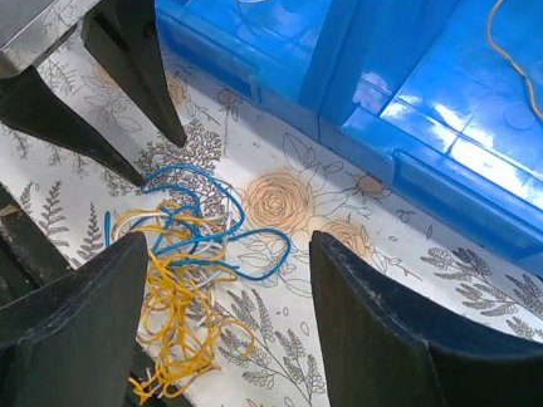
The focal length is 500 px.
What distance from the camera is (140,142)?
11.95 inches

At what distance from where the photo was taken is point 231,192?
11.31 inches

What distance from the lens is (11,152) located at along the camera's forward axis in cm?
31.2

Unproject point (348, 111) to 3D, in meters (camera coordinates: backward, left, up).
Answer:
(-0.227, -0.035, 0.042)

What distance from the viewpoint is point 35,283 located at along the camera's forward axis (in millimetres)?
295

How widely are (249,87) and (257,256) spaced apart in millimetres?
92

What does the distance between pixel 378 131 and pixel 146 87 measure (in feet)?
0.356

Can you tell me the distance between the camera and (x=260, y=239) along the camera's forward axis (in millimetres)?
278

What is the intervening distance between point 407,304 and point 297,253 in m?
0.182

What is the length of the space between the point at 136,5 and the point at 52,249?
0.180 metres

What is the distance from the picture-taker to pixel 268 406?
25.2cm

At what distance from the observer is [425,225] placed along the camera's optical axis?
10.64 inches

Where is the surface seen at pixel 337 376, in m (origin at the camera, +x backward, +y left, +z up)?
(-0.113, -0.015, -0.039)

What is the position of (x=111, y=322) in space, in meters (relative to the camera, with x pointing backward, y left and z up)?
(-0.103, 0.034, -0.025)

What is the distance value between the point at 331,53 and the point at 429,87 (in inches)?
3.92

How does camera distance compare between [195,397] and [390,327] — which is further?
[195,397]

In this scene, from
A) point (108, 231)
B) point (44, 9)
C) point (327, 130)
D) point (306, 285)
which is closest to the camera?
point (44, 9)

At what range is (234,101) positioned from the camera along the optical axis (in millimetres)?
305

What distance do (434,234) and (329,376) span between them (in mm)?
165

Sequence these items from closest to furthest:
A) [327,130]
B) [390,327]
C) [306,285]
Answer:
1. [390,327]
2. [327,130]
3. [306,285]

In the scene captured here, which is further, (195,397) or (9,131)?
(9,131)

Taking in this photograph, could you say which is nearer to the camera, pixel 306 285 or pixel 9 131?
pixel 306 285

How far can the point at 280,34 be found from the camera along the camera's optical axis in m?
0.312
